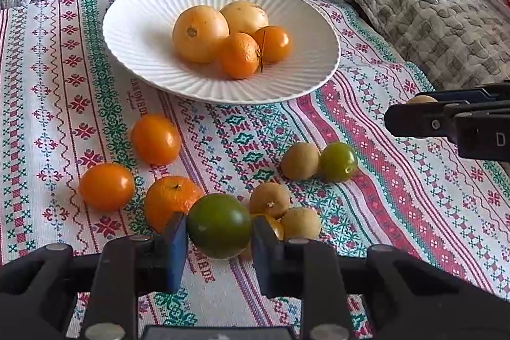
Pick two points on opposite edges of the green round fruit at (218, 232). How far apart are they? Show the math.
Actual size ≈ 2.6 cm
Edge pixels: (217, 259), (221, 194)
Apparent size = √((221 - 217)² + (259 - 194)²) = 65 px
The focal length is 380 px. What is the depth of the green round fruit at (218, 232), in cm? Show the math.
Distance from the camera = focal length · actual size / apparent size = 380 · 2.6 / 65 = 15.2 cm
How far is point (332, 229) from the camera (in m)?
0.250
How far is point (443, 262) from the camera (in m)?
0.231
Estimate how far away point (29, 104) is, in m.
0.281
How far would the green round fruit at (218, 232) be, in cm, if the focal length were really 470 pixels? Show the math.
Distance from the camera = focal length · actual size / apparent size = 470 · 2.6 / 65 = 18.8 cm
